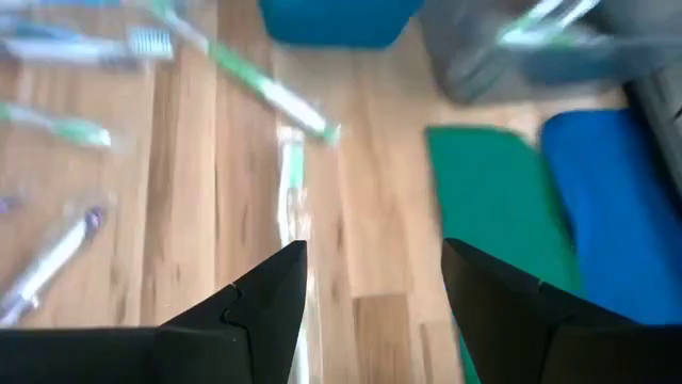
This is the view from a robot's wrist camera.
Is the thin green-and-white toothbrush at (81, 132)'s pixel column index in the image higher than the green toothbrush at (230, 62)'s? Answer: no
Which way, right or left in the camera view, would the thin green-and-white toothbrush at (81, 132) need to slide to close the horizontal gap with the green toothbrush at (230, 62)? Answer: right
